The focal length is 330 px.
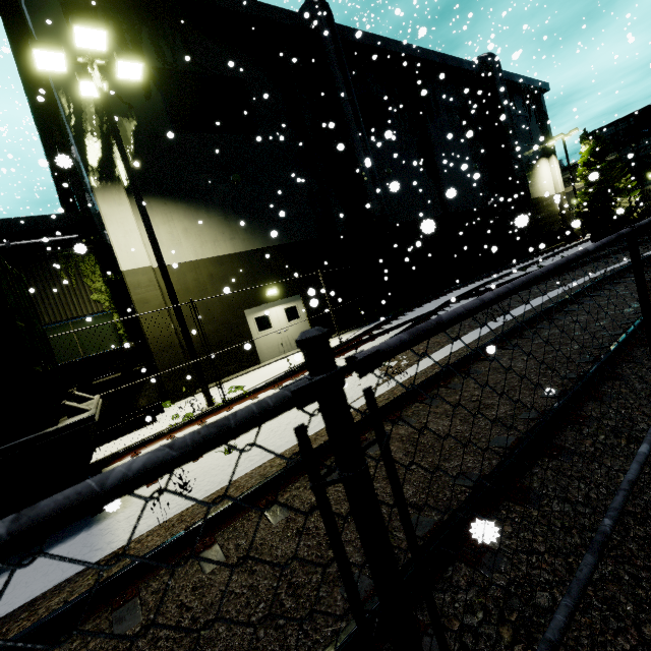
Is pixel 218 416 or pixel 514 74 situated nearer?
pixel 218 416

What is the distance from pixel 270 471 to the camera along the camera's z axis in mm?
4559

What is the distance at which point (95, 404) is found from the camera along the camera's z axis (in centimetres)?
545

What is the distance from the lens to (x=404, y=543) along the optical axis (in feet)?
8.65

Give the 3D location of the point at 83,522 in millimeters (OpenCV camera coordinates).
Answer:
(-3331, 2714, 4488)

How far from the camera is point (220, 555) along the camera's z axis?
312 cm

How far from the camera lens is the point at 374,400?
0.70 meters

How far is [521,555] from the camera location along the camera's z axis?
2.24m

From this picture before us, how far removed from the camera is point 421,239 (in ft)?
69.9

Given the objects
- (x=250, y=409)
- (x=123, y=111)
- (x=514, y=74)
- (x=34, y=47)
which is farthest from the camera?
(x=514, y=74)

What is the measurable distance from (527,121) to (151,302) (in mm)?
37839

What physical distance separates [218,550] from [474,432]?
307cm

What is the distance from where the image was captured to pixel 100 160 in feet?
37.2

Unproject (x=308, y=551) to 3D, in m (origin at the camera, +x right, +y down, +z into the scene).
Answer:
(-0.15, 1.99, 2.87)

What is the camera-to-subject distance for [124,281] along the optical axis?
11586mm

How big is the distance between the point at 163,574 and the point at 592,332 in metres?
7.46

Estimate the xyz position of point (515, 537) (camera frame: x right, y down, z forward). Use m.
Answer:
(1.39, 1.55, 2.38)

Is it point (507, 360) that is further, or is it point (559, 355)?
point (507, 360)

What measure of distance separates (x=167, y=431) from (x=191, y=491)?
121 inches

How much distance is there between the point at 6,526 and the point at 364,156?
60.6ft

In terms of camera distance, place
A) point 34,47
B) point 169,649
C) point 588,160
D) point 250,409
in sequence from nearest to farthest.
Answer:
point 250,409
point 169,649
point 34,47
point 588,160

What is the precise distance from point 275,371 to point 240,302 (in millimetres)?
3862
